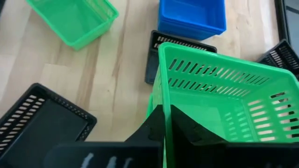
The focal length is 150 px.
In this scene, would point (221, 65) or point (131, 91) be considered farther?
point (131, 91)

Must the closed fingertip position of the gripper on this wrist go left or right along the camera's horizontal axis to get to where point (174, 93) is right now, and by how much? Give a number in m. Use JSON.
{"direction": "right", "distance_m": 0.020}

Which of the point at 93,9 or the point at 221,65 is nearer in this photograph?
the point at 221,65

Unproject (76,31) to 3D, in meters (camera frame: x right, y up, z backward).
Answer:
(-0.149, 0.111, -0.312)

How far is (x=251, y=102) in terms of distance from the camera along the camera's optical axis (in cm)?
18.8

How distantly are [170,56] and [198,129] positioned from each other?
0.268 feet

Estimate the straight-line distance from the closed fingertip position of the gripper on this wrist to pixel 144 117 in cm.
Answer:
20.7

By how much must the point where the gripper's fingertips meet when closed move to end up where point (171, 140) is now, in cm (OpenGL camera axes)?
(0.2, -1.3, 2.5)

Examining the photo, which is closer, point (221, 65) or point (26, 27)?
point (221, 65)

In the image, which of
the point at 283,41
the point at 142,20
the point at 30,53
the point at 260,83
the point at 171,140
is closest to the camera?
the point at 171,140

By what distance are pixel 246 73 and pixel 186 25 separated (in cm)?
19.1

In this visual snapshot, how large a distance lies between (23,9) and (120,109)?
27.4 cm

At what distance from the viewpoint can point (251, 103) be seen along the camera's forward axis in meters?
0.19

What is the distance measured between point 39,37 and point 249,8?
56.7cm

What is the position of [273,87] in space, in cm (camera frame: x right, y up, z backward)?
(14.2, -0.3, -16.9)

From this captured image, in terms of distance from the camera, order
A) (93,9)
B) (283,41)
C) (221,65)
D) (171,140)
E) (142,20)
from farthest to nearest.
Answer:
(283,41) > (142,20) > (93,9) > (221,65) > (171,140)

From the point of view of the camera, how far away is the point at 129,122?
300mm

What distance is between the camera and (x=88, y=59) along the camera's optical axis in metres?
0.31

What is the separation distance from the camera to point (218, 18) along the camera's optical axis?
346 mm

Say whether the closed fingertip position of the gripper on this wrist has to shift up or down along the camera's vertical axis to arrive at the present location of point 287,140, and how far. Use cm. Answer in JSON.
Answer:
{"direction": "down", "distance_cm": 4.0}

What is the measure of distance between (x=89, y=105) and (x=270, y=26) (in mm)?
566

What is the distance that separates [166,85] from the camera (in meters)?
0.10

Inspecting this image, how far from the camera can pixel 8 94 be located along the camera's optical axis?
26.0 centimetres

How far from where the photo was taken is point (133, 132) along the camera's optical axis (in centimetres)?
29.8

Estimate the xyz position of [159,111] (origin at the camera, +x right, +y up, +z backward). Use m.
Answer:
(0.007, -0.016, -0.091)

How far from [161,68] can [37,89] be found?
0.22 metres

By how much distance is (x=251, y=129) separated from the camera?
181mm
